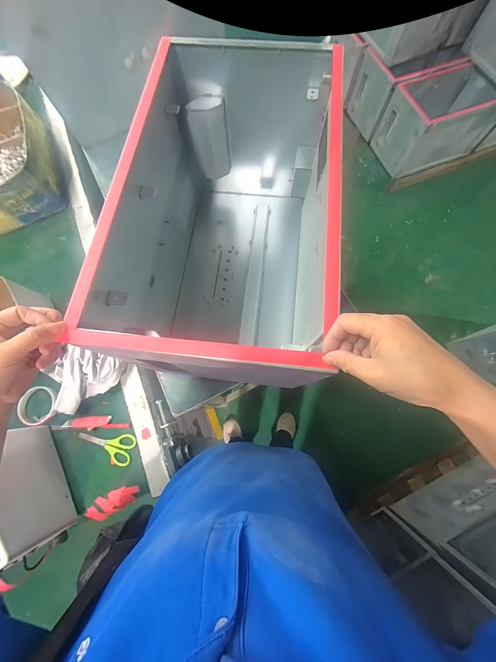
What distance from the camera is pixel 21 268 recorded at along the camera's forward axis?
0.639 meters

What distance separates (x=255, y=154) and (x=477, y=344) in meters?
1.293

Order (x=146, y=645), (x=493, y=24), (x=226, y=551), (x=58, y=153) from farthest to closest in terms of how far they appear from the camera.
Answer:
(x=493, y=24), (x=58, y=153), (x=226, y=551), (x=146, y=645)

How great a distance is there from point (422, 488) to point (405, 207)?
1.556m

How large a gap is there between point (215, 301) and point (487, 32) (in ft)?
6.375

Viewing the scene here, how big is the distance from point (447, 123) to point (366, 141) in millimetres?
483

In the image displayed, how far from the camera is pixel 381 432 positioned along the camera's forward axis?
112.3 cm

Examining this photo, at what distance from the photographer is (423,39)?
1.246m

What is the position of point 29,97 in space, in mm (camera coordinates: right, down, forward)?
(-764, -814, 839)

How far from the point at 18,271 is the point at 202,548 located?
31.11 inches

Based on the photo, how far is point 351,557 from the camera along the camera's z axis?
0.224 meters

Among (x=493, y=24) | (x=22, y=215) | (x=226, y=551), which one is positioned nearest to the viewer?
(x=226, y=551)

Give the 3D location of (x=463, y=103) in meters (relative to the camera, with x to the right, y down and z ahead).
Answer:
(1.307, -1.377, 1.455)

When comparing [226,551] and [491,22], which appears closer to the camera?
[226,551]

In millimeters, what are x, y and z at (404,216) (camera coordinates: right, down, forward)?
(987, -726, 1520)

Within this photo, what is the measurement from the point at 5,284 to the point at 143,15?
74.3 cm

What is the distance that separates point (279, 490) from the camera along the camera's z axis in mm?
312

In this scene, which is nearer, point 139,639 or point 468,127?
point 139,639

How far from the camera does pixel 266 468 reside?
0.389 m

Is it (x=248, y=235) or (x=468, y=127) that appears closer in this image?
(x=248, y=235)

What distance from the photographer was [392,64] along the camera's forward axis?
1.253 metres

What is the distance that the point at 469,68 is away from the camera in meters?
1.258

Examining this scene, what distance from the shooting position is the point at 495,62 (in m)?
1.206
